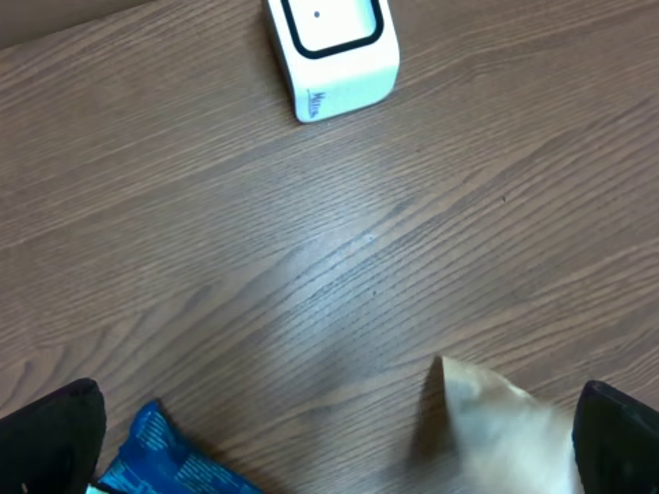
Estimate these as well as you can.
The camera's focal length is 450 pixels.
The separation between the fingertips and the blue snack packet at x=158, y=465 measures 26.9 centimetres.
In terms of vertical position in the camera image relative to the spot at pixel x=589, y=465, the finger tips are further up.
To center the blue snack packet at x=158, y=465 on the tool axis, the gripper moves 12.0 centimetres to the left and 19.8 centimetres down.
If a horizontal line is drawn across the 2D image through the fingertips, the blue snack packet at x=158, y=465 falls below it.
